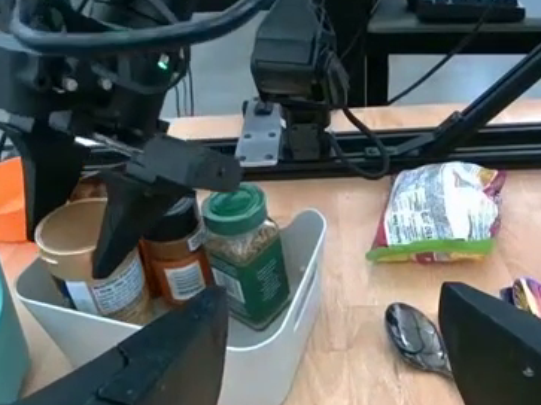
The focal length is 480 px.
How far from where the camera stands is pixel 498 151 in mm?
525

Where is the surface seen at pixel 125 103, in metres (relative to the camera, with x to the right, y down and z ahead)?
(-0.082, -0.056, 0.279)

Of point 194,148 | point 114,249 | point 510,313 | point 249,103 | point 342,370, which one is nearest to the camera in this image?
point 510,313

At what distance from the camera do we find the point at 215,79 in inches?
121.44

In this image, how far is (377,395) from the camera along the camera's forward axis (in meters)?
0.319

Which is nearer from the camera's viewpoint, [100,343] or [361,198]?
[100,343]

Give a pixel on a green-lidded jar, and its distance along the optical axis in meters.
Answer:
[239, 252], 0.329 meters

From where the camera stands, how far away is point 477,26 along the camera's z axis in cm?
71.8

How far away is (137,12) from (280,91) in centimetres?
24.4

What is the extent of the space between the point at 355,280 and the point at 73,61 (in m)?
0.272

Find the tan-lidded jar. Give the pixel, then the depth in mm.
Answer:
(81, 252), 297 mm

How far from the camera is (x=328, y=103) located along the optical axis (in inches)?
20.23

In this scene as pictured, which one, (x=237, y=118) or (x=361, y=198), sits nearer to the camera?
(x=361, y=198)

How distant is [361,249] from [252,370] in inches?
7.62

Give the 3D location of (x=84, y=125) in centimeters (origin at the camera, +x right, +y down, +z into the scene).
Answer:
(-10.6, -4.4, 27.9)

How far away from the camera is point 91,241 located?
0.312 meters

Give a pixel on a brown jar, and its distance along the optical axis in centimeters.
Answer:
(172,264), 35.2 centimeters

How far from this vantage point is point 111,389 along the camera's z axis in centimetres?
6.2

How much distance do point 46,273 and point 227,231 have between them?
133 millimetres

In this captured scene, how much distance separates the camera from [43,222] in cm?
31.3
